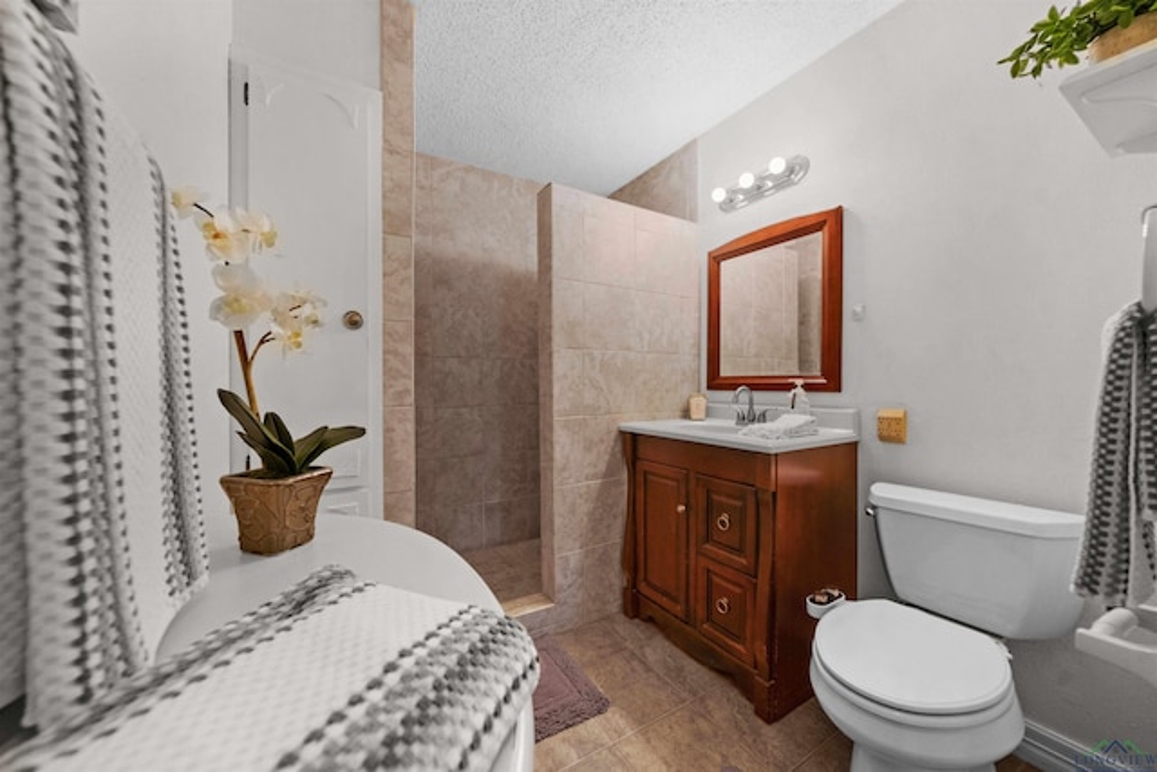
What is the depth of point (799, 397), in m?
1.75
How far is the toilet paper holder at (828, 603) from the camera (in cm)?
128.3
